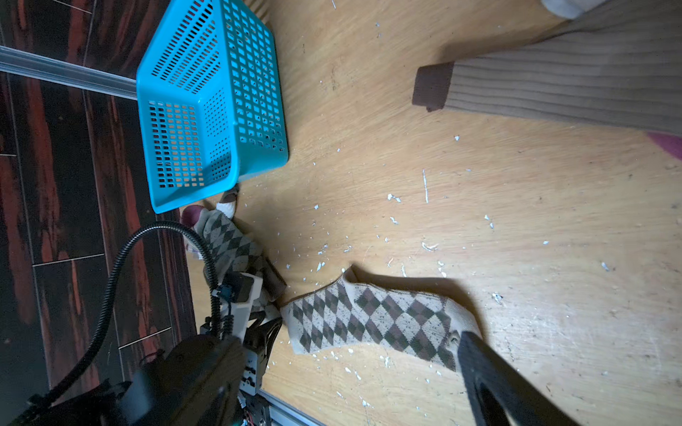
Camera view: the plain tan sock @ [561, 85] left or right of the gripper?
right
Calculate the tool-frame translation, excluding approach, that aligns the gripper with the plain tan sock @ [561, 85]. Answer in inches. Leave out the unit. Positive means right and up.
[6.1, 3.4]
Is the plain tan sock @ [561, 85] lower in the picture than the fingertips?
no
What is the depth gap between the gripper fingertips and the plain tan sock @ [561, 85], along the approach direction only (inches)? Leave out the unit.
5.1
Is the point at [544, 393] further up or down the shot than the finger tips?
down
